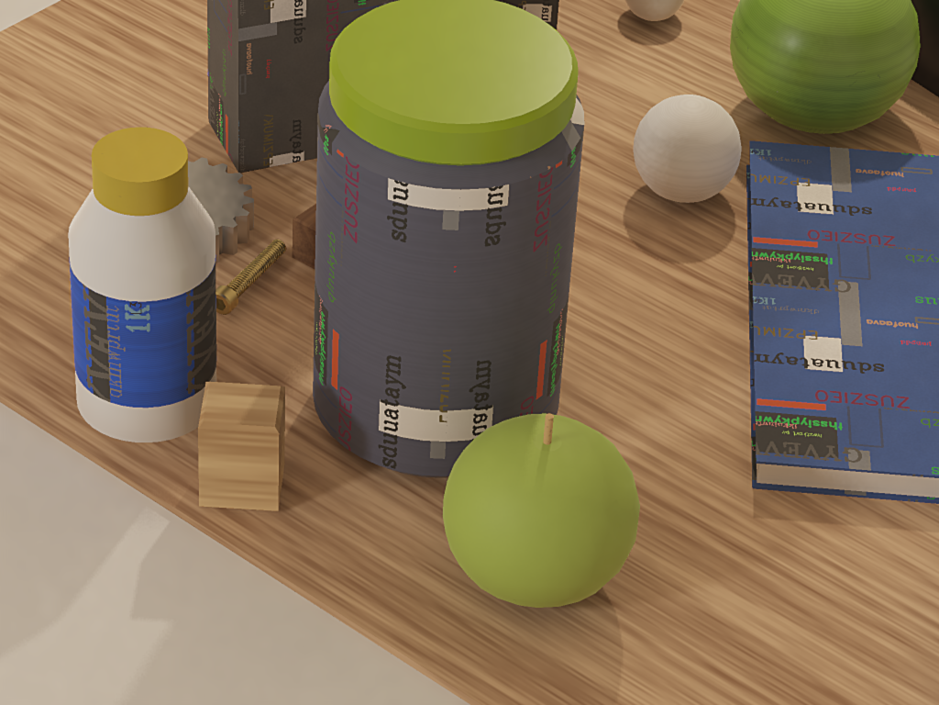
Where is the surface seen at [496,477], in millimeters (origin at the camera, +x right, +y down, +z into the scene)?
(8, 38, 837)

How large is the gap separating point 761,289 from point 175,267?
0.721 feet

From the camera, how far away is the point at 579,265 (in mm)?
1005

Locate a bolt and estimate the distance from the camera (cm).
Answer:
(248,277), 97.9 cm

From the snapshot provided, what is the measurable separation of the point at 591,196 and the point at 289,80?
4.74 inches

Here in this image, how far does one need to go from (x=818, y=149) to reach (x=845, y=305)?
0.095 meters

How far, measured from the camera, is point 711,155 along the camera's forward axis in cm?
101.3

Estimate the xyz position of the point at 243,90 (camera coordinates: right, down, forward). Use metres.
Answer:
(-0.082, -0.095, 1.016)

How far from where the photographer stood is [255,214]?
102.0 centimetres

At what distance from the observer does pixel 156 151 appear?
0.876 m

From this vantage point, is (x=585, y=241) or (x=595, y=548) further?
(x=585, y=241)

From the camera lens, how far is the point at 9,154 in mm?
1041

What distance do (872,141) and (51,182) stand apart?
1.029 ft

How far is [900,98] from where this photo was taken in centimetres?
110.1

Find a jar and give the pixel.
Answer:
[443, 228]

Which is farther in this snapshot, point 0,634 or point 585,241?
point 585,241

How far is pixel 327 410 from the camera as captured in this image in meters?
0.913

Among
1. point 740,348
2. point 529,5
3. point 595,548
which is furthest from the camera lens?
point 529,5

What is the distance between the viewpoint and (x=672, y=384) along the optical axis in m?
0.956
